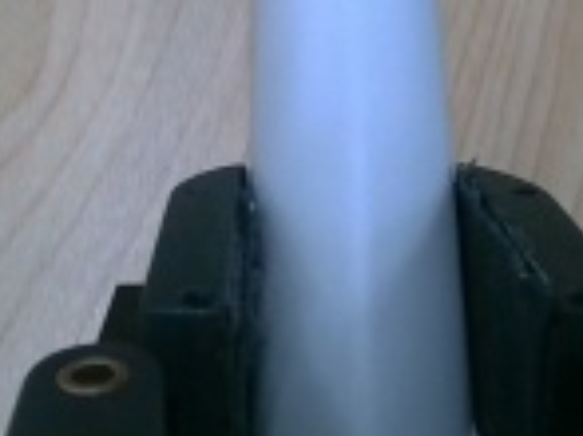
Which object has the greater depth, the spot at pixel (525, 97) or the spot at pixel (462, 239)? Answer in a sentence. -> Between the spot at pixel (525, 97) and the spot at pixel (462, 239), the more distant from the lens is the spot at pixel (525, 97).
how far is it the spot at pixel (525, 97) to the spot at pixel (462, 239)
Answer in a sentence. -> Measured in 3D, the distance from the spot at pixel (525, 97) to the spot at pixel (462, 239) is 5.4 cm.
How much distance separates the camera from the spot at pixel (168, 267)? Answer in a sentence. -> The camera is separated from the spot at pixel (168, 267) by 7.9 cm.
Checking: how far is the spot at pixel (434, 196) from my camera right now? Answer in a sentence. -> From the lens, the spot at pixel (434, 196) is about 9.2 cm away.
